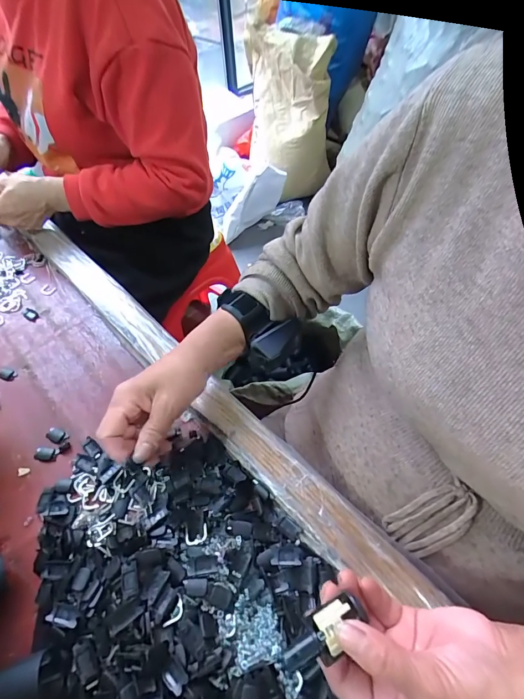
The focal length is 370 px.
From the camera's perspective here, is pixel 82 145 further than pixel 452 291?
Yes

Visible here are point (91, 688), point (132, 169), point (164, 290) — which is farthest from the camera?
point (164, 290)

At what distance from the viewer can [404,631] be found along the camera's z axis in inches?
9.32

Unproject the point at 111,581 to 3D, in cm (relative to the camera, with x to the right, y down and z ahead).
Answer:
(-12.0, 18.5, 29.2)

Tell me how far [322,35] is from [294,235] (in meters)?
1.369

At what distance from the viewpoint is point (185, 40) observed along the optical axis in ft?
1.426

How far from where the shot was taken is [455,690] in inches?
7.30

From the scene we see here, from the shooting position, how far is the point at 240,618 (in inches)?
10.97

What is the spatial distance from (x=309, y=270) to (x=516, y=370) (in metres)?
0.211

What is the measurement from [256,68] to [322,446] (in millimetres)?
1536

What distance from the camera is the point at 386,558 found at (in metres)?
0.293

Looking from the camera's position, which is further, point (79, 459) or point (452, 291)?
point (79, 459)

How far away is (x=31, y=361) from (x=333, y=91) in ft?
5.319

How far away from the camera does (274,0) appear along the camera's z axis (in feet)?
4.813

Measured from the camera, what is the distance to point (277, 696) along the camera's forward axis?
245 mm

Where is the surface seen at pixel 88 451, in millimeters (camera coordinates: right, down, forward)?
(-179, 105, 376)

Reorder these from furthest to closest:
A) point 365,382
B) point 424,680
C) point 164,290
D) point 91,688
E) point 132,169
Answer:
point 164,290 → point 132,169 → point 365,382 → point 91,688 → point 424,680

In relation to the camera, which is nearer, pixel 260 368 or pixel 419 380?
pixel 419 380

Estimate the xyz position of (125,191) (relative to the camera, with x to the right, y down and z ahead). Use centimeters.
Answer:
(-19.5, -22.6, 52.1)

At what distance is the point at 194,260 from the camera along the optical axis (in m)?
0.730

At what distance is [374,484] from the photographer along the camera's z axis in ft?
1.062

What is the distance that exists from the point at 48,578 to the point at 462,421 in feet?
1.133

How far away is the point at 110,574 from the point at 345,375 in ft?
0.921
